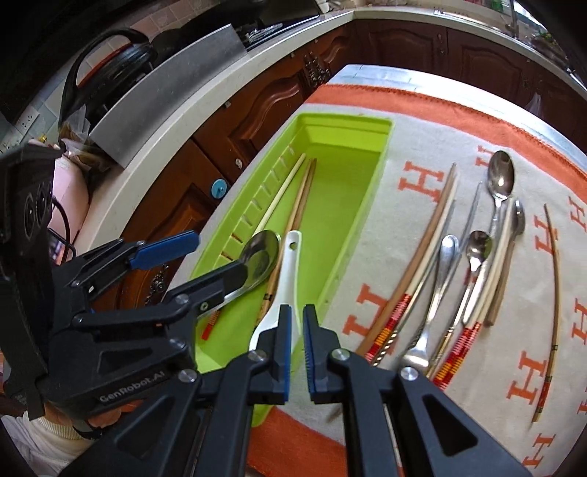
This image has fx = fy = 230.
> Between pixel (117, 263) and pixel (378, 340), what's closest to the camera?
Pixel (117, 263).
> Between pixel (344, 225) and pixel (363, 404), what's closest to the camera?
Pixel (363, 404).
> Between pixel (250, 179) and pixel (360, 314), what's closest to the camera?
Pixel (360, 314).
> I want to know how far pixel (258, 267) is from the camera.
Approx. 20.9 cm.
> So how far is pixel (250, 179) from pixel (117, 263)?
Approx. 14.4 cm.
